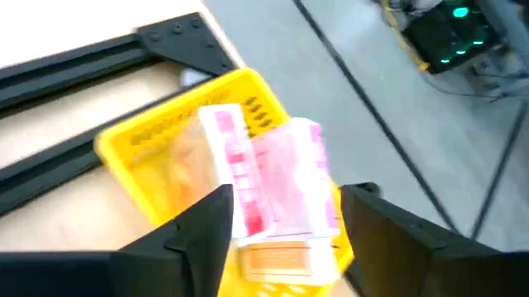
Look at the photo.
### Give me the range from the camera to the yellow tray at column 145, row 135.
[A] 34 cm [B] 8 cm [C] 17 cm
C

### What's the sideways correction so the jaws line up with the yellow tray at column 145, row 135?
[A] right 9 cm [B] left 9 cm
B

